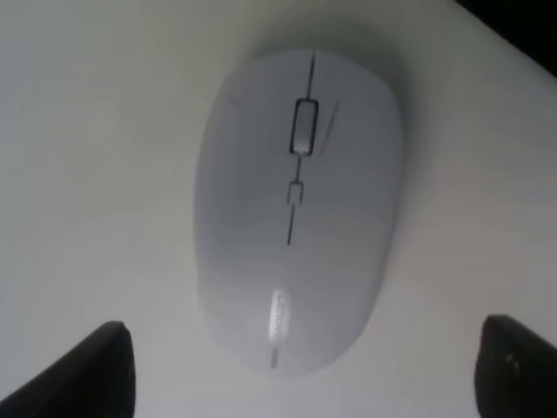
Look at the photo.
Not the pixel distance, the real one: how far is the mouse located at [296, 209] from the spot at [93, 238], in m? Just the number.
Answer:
0.079
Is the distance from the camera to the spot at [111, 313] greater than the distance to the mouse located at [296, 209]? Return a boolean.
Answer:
true
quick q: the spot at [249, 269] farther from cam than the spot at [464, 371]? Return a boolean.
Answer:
false
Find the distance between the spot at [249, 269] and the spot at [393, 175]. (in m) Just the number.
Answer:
0.051
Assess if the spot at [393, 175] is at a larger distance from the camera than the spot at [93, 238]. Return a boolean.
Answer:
false
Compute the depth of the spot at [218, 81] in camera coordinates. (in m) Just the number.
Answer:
0.173
